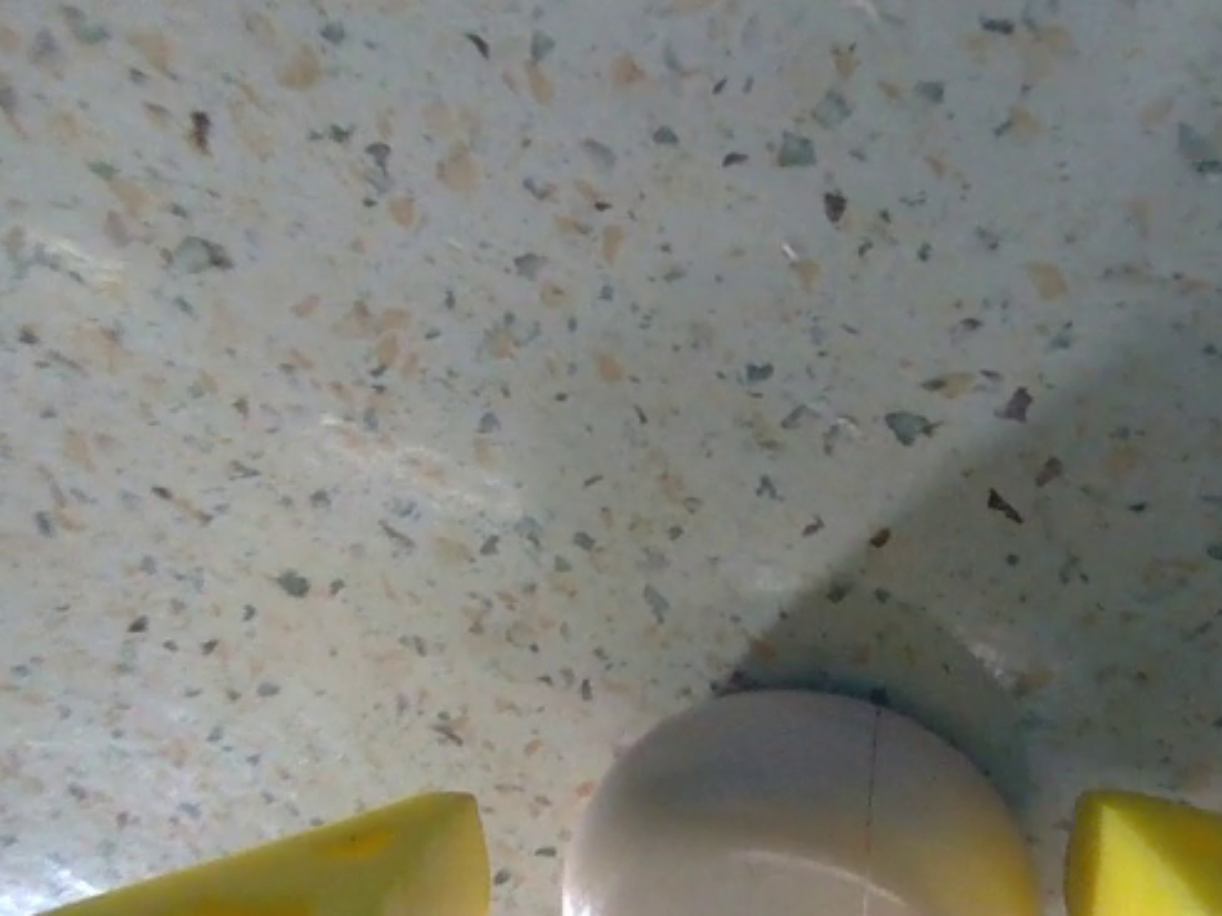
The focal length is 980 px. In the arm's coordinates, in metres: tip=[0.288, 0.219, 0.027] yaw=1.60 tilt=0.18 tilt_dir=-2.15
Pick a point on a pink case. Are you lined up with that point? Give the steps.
Pink case: at (802, 882)
Spot straight below the gripper: (774, 840)
Error right in the image: about 0.003 m
Error up in the image: about 0.000 m
Image right, in the arm's axes = (cos(yaw), sin(yaw)) = (cos(1.60), sin(1.60)) = (-0.029, 1.000)
Image up, in the arm's axes = (-sin(yaw), cos(yaw)) = (-1.000, -0.029)
Move = error right * image right + error up * image up = 0.003 * (-0.029, 1.000) + 0.000 * (-1.000, -0.029) = (0.000, 0.003) m
Goal = tip + move = (0.288, 0.219) + (0.000, 0.003) = (0.288, 0.222) m
Distance to move = sqrt(0.000^2 + 0.003^2) = 0.003 m
Lined up (within 0.02 m)? 0.003 < 0.02, so yes
